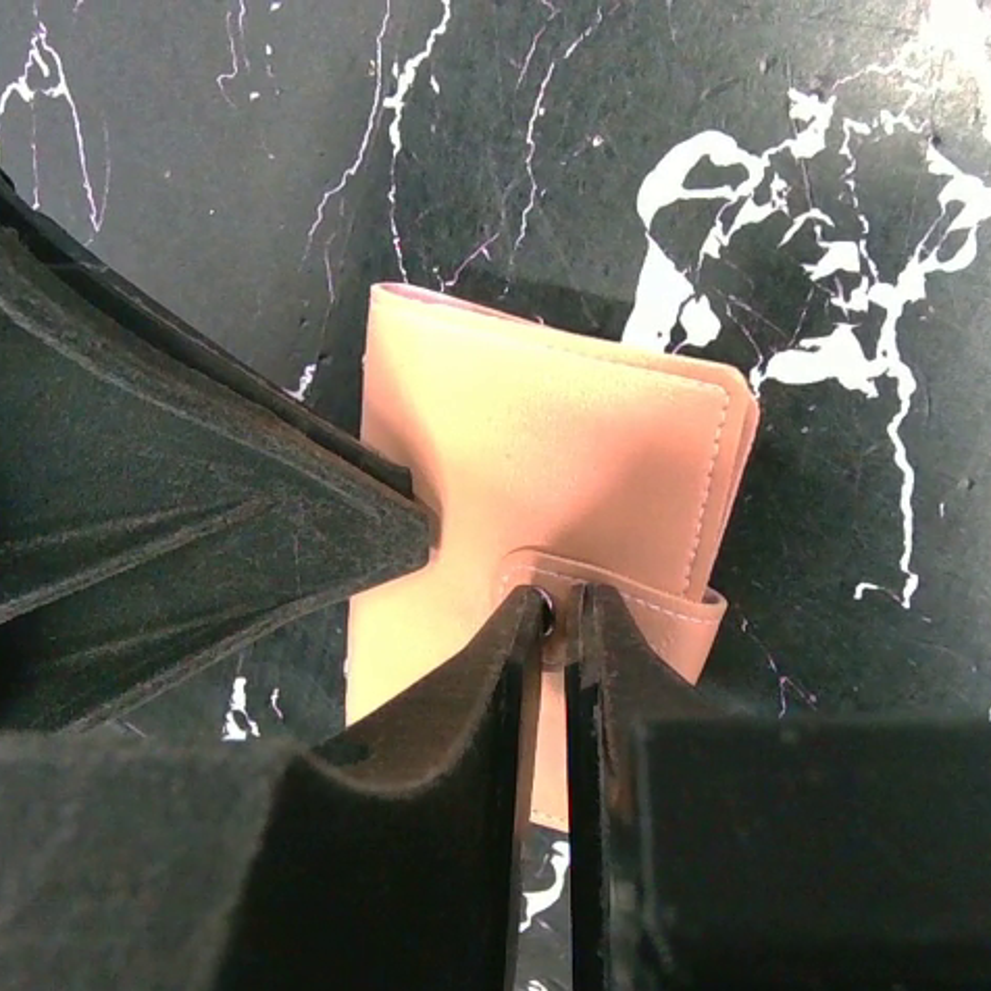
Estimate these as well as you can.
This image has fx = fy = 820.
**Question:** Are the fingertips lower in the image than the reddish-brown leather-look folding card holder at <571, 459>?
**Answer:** yes

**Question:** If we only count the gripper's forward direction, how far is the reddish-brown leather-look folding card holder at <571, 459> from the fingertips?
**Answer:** 1.7 centimetres

